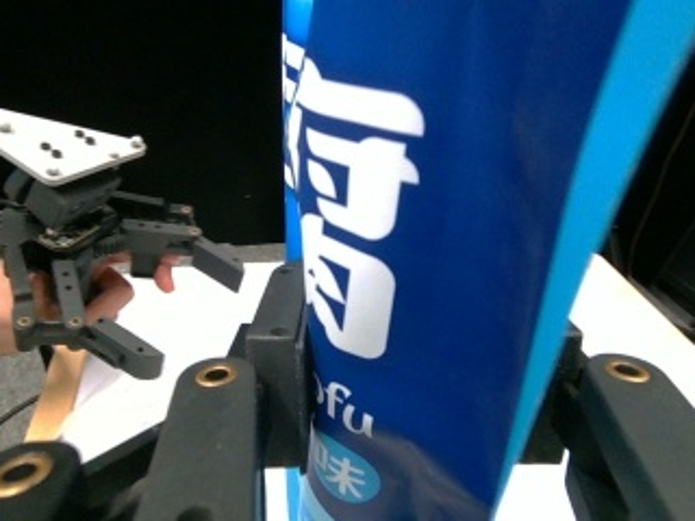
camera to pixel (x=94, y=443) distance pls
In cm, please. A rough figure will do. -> Roughly 27 cm.
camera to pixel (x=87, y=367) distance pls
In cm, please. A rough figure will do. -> Roughly 38 cm.
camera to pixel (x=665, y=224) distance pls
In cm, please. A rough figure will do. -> Roughly 135 cm.
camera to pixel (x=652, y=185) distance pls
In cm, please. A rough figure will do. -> Roughly 131 cm.
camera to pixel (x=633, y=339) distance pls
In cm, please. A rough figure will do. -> Roughly 44 cm.
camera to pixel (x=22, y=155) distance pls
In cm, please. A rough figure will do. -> Roughly 24 cm.
